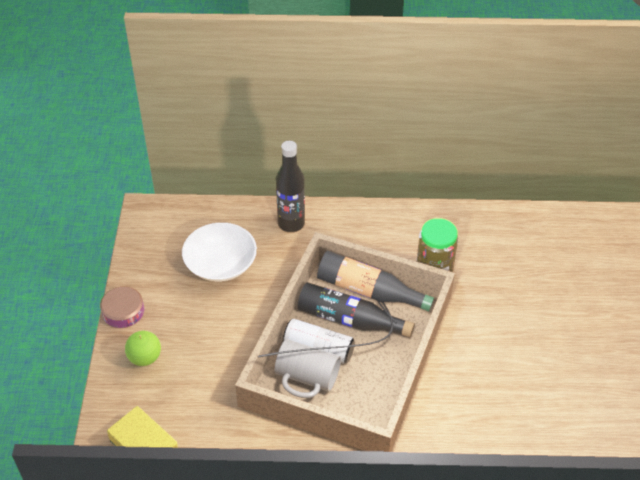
(1) the depth at the bottle seen at <290, 191>? Use m.
Solution: 2.12
(2) depth from camera for the point at <191, 234>
Use m.
Solution: 2.15
(3) The mug seen at <307, 368> is how far from the camera? Use m.
Solution: 1.91
(4) Estimate depth: the jar seen at <438, 244>. Use m.
Solution: 2.04
(5) depth from camera for the can seen at <122, 307>
Use m.
Solution: 2.04
(6) Depth of the point at <156, 214> from the viewer? Use m.
Solution: 2.25
